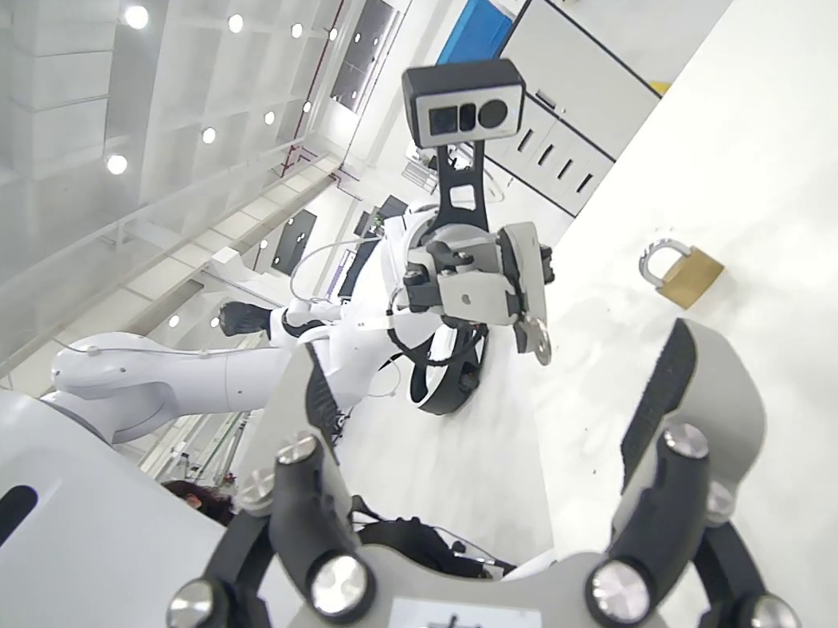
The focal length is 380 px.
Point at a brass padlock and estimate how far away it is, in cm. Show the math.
Position in the image: (687, 274)
Opposite edges: (661, 295), (693, 246)
Apparent span = √((693 - 661)² + (295 - 246)²) = 59 px
True span ≈ 4.3 cm
Distance from the camera = focal length × true span / apparent span = 380 × 4.3 / 59 = 27.7 cm
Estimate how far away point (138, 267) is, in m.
4.095
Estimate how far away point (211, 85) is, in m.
3.875
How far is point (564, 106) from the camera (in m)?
2.046
